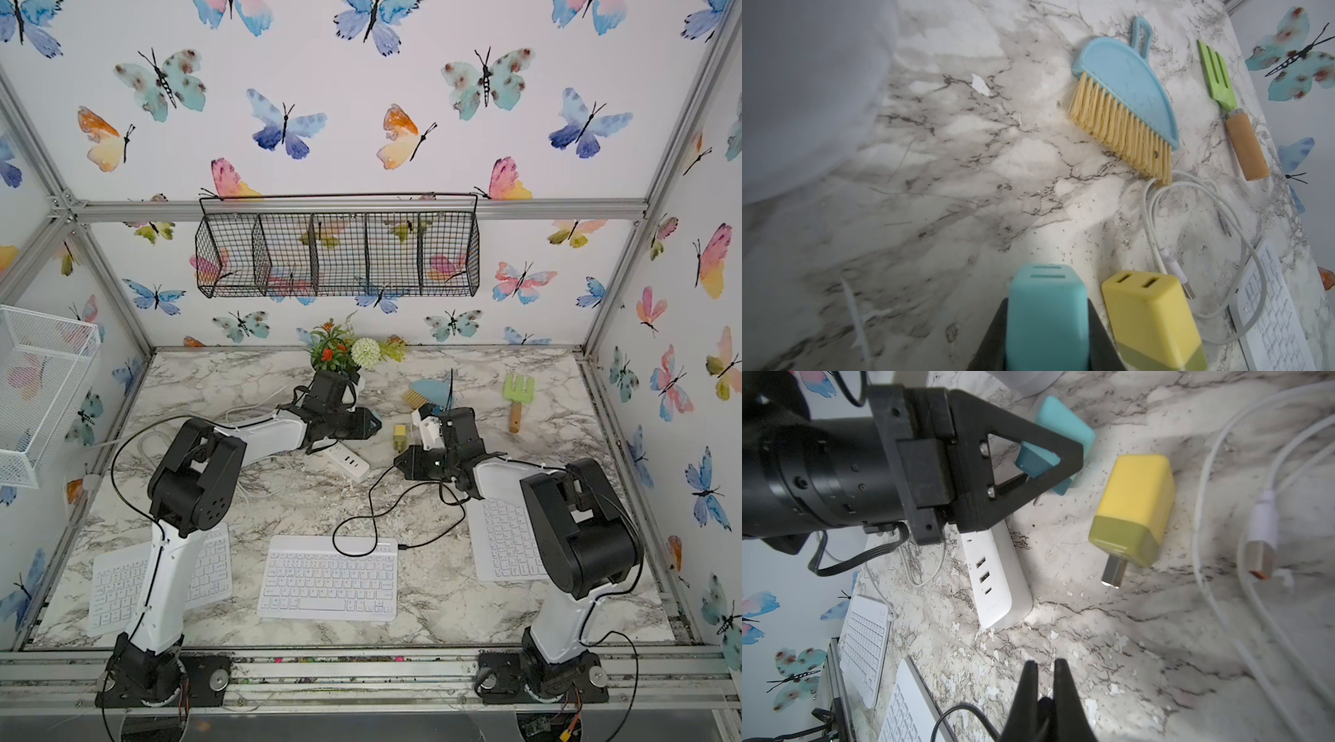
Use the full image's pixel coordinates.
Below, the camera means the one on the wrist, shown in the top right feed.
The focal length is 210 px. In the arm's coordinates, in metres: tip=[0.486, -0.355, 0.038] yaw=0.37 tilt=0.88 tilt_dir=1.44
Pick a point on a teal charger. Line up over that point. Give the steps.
Teal charger: at (1047, 305)
Spot straight below the gripper: (1024, 298)
Gap right in the image ≈ -0.014 m, after correcting for the viewing angle (in raw pixels, the point is right of the landing spot)
Gap up in the image ≈ 0.008 m, after correcting for the viewing angle (in raw pixels, the point is below the landing spot)
Image right, in the arm's axes = (cos(yaw), sin(yaw)) = (cos(0.37), sin(0.37)) = (0.932, 0.362)
Image up, in the arm's axes = (-sin(yaw), cos(yaw)) = (-0.362, 0.932)
Move = gap right × image right + gap up × image up = -0.014 × (0.932, 0.362) + 0.008 × (-0.362, 0.932) = (-0.016, 0.002) m
Goal = tip + move = (0.486, -0.355) + (-0.016, 0.002) = (0.470, -0.353) m
Length of the move = √((-0.016)² + 0.002²) = 0.016 m
Lined up to begin with (within 0.02 m)? 0.016 < 0.02, so yes
